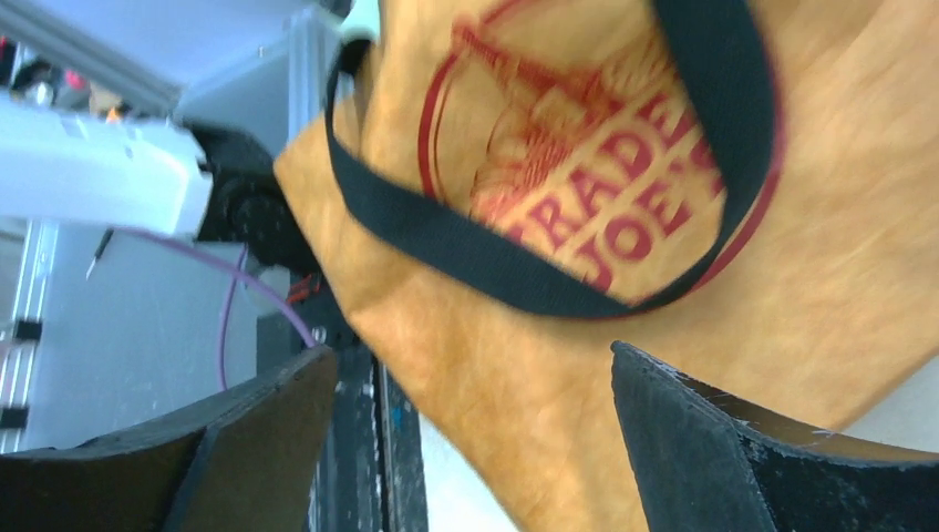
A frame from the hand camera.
Query: If the gripper ignored the item closer to the image's bottom edge, which of the tote located at x=598, y=172 or the black strap located at x=712, y=36 would it pick?
Result: the black strap
Query: If the gripper's lateral error is its position minus the tote located at x=598, y=172's, with rightward positive in the camera view, is that error negative or positive?
Result: negative
Query: If the picture stays fixed, which way must the frame move to put the black strap located at x=712, y=36 in the centre, left or right?
Result: right
